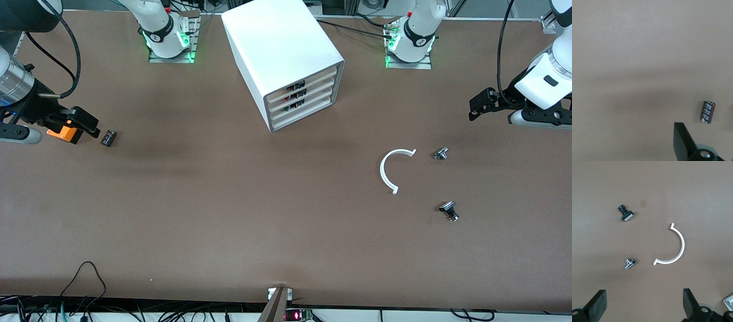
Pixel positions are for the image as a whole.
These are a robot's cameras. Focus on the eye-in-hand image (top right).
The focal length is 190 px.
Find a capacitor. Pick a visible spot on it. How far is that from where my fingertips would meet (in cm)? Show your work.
Where the fingertips would meet: at (620, 127), depth ≈ 16.4 cm
Capacitor: at (708, 112), depth ≈ 55.2 cm
Ahead = object depth - fingertip depth = 55.2 - 16.4 = 38.8 cm
Right of the fingertips ≈ 23.4 cm
Down from the fingertips ≈ 9.9 cm
Total distance = √(ahead² + right² + down²) = √(38.8² + 23.4² + 9.9²) = 46.4 cm
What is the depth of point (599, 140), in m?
0.59
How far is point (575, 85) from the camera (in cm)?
57.4
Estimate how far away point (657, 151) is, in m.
0.59
